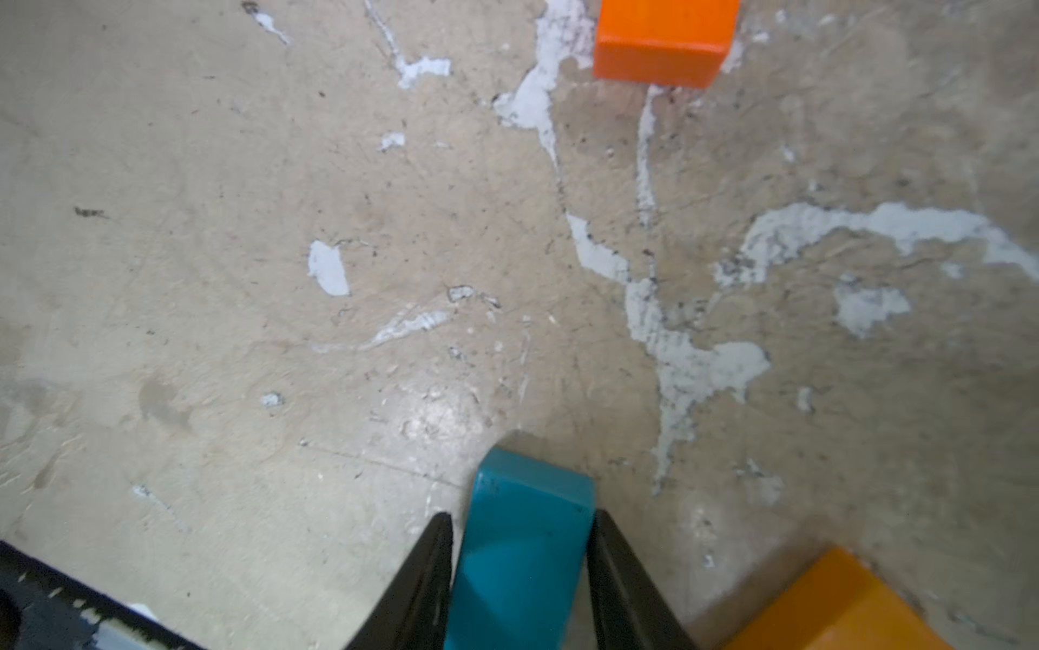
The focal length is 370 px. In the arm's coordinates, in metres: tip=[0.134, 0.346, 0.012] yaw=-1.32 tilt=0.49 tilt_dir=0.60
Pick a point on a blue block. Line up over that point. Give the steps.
Blue block: at (532, 508)
Where the gripper would land: (518, 532)
Error right in the image ~ 0.005 m
Error up in the image ~ 0.010 m
Image right, in the arm's axes = (cos(yaw), sin(yaw)) = (cos(-1.32), sin(-1.32)) = (0.248, -0.969)
Image up, in the arm's axes = (-sin(yaw), cos(yaw)) = (0.969, 0.248)
Move = error right * image right + error up * image up = 0.005 * (0.248, -0.969) + 0.010 * (0.969, 0.248) = (0.011, -0.002) m
Goal = tip + move = (0.134, 0.346) + (0.011, -0.002) = (0.145, 0.344) m
Distance to move = sqrt(0.011**2 + (-0.002)**2) = 0.011 m
Lined up to begin with (within 0.02 m)? 0.011 < 0.02, so yes
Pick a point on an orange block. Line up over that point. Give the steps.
Orange block: at (662, 41)
Where the gripper would land: (518, 532)
Error right in the image ~ 0.032 m
Error up in the image ~ 0.108 m
Image right, in the arm's axes = (cos(yaw), sin(yaw)) = (cos(-1.32), sin(-1.32)) = (0.248, -0.969)
Image up, in the arm's axes = (-sin(yaw), cos(yaw)) = (0.969, 0.248)
Move = error right * image right + error up * image up = 0.032 * (0.248, -0.969) + 0.108 * (0.969, 0.248) = (0.113, -0.004) m
Goal = tip + move = (0.134, 0.346) + (0.113, -0.004) = (0.247, 0.342) m
Distance to move = sqrt(0.113**2 + (-0.004)**2) = 0.113 m
Lined up to begin with (within 0.02 m)? 0.113 >= 0.02, so no
